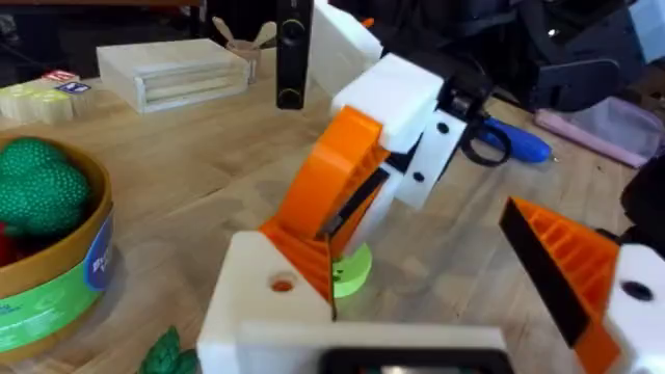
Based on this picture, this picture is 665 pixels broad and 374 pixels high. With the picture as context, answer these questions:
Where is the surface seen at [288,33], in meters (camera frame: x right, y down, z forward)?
(-0.033, -0.127, 0.307)

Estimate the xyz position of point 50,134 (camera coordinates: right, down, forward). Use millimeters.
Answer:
(-333, -67, 452)

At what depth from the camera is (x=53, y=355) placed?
10.30 inches

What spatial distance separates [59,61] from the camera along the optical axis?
133.6 centimetres

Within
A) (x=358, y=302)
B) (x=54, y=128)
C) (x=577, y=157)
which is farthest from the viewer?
(x=577, y=157)

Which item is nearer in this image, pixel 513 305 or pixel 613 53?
pixel 613 53

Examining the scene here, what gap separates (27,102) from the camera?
451 millimetres

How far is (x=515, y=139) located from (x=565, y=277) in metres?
0.598

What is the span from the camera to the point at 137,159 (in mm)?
449

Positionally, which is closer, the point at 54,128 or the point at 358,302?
the point at 358,302

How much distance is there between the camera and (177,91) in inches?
22.12

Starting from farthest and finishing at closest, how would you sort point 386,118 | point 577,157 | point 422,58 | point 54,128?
point 577,157 → point 54,128 → point 422,58 → point 386,118

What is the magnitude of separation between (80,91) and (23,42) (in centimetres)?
106.7

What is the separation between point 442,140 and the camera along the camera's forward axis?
8.58 inches

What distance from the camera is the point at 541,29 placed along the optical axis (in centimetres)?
23.7

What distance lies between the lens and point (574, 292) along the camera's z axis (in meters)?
0.120

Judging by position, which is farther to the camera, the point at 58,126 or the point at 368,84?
the point at 58,126

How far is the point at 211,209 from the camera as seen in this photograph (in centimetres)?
40.8

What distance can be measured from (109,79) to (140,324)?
0.407m

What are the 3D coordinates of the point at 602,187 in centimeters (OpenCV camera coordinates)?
(47.1, -0.6, 65.4)

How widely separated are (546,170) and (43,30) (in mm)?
1514

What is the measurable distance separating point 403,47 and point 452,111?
0.046m

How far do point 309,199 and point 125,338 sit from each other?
8.95 inches
